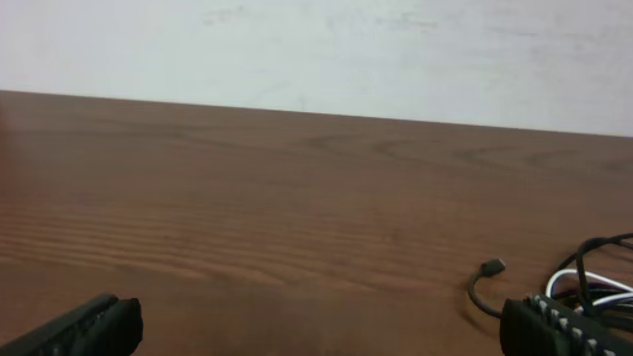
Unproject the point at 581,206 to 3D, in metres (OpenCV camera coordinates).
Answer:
(0.297, 0.032, 0.438)

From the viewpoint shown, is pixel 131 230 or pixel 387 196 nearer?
pixel 131 230

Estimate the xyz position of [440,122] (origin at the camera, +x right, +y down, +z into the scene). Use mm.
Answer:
(191, -85, 612)

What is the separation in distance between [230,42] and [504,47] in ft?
1.264

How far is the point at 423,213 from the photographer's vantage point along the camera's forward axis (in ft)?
1.354

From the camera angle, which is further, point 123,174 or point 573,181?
point 573,181

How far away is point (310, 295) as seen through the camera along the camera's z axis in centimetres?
31.4

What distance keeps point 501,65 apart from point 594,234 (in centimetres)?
27.7

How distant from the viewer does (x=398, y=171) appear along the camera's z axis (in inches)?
18.96

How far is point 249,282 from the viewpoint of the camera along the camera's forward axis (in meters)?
0.322

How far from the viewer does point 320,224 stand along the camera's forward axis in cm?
38.9

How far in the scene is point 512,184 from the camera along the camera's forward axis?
47.0cm

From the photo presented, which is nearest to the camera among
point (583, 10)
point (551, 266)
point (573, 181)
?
point (551, 266)

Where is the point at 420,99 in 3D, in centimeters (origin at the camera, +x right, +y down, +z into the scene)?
(15.6, -11.8, 59.7)

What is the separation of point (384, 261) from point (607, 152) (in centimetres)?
42.7

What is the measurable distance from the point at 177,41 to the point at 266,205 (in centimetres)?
31.4

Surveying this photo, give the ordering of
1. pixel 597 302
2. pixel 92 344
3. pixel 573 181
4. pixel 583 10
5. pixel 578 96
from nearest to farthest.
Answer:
pixel 92 344 → pixel 597 302 → pixel 573 181 → pixel 583 10 → pixel 578 96

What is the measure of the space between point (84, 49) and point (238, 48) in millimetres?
231

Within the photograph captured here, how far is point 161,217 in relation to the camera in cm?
38.7

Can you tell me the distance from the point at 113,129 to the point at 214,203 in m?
0.230

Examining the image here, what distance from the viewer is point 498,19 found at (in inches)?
20.95

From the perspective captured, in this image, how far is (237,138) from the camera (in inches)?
21.02

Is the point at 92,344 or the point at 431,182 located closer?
the point at 92,344
